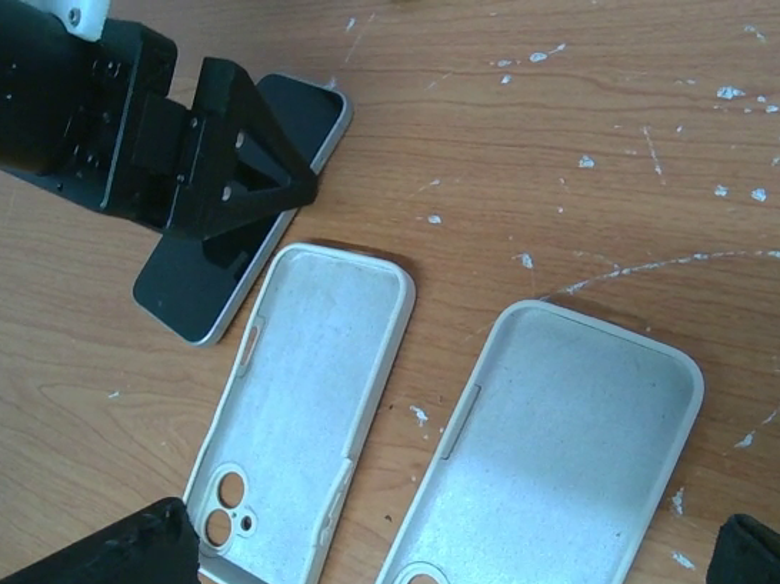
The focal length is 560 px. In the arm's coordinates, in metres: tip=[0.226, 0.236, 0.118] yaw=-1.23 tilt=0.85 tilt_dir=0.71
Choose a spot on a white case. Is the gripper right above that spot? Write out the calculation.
White case: at (326, 327)
Where the gripper would land: (581, 518)
Error right in the image ≈ -0.110 m
Error up in the image ≈ 0.084 m
Image right, in the arm's axes = (cos(yaw), sin(yaw)) = (cos(-1.23), sin(-1.23)) = (0.334, -0.942)
Image up, in the arm's axes = (-sin(yaw), cos(yaw)) = (0.942, 0.334)
Move = error right × image right + error up × image up = -0.110 × (0.334, -0.942) + 0.084 × (0.942, 0.334) = (0.042, 0.132) m
Goal = tip + move = (0.226, 0.236) + (0.042, 0.132) = (0.268, 0.368) m
Distance to move = √(0.042² + 0.132²) = 0.139 m
Lined up (within 0.02 m)? 0.139 ≥ 0.02, so no
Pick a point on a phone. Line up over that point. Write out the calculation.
Phone: at (193, 284)
Where the gripper would land: (581, 518)
Error right in the image ≈ -0.184 m
Error up in the image ≈ 0.113 m
Image right, in the arm's axes = (cos(yaw), sin(yaw)) = (cos(-1.23), sin(-1.23)) = (0.334, -0.942)
Image up, in the arm's axes = (-sin(yaw), cos(yaw)) = (0.942, 0.334)
Move = error right × image right + error up × image up = -0.184 × (0.334, -0.942) + 0.113 × (0.942, 0.334) = (0.045, 0.211) m
Goal = tip + move = (0.226, 0.236) + (0.045, 0.211) = (0.271, 0.447) m
Distance to move = √(0.045² + 0.211²) = 0.216 m
Lined up before the move (within 0.02 m)? 0.216 ≥ 0.02, so no
